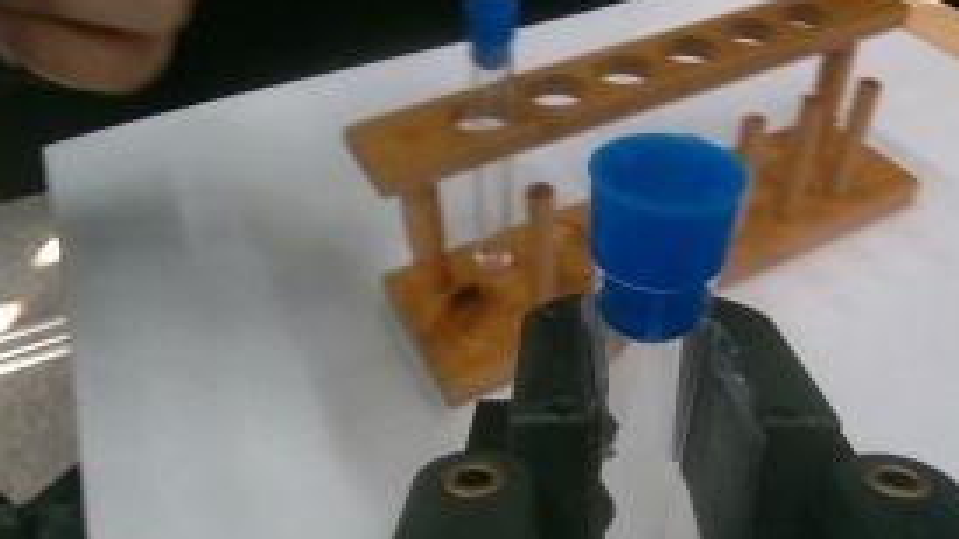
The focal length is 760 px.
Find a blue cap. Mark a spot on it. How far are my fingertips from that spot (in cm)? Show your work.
Where the fingertips would meet: at (625, 380), depth ≈ 11.2 cm
Blue cap: at (663, 232), depth ≈ 6.4 cm
Ahead = object depth − fingertip depth = 6.4 − 11.2 = -4.8 cm
Right of the fingertips ≈ -0.1 cm
Down from the fingertips ≈ -1.6 cm
Total distance = √(ahead² + right² + down²) = √((-4.8)² + (-0.1)² + (-1.6)²) = 5.1 cm
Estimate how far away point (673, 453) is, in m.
0.09
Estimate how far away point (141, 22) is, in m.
0.17
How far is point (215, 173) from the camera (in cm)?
39.0
